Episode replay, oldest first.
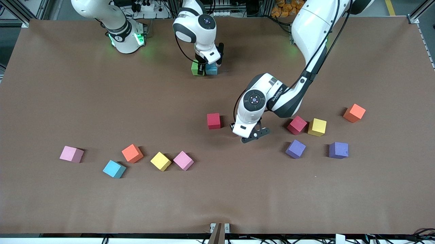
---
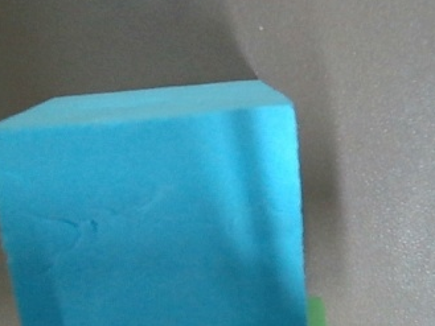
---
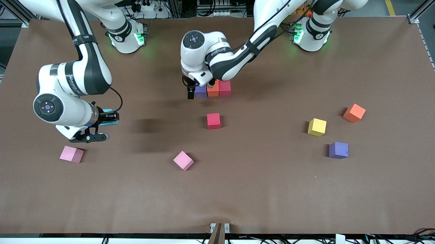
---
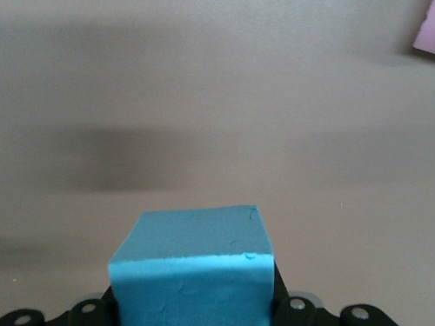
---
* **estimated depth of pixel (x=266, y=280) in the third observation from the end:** 11cm
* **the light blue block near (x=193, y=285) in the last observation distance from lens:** 12cm
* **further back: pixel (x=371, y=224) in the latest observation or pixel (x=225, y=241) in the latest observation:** Pixel (x=371, y=224) in the latest observation
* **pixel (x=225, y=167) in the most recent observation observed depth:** 37cm
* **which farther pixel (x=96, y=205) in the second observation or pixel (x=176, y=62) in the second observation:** Pixel (x=176, y=62) in the second observation
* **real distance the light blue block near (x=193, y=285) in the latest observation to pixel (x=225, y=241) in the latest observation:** 2cm
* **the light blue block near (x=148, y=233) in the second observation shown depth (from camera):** 10cm
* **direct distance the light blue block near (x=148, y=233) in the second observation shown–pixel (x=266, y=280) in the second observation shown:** 3cm
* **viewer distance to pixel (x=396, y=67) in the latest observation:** 33cm
